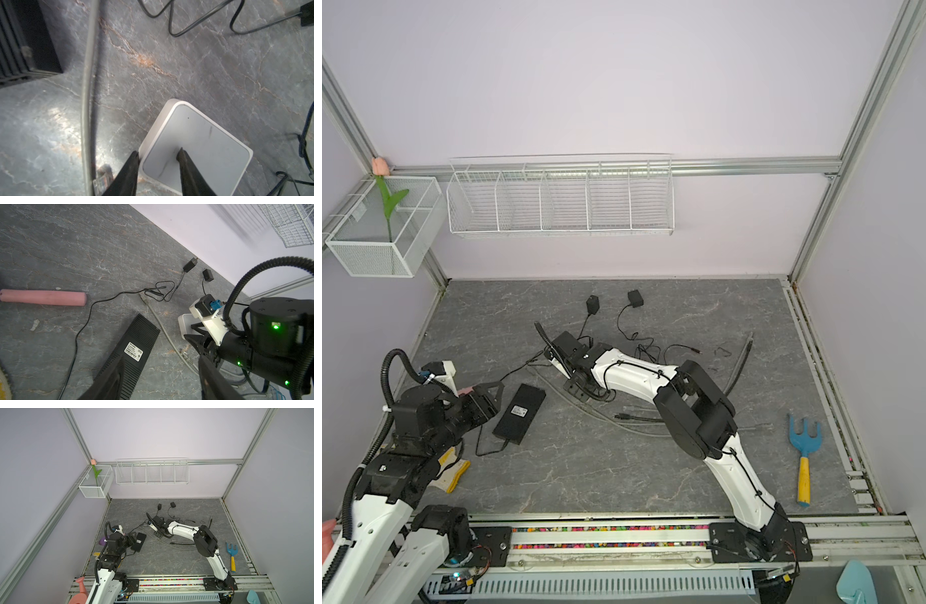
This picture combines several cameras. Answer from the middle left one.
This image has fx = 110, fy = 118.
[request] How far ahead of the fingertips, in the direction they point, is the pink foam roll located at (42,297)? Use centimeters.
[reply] 10.4 cm
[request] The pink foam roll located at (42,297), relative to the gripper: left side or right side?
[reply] left
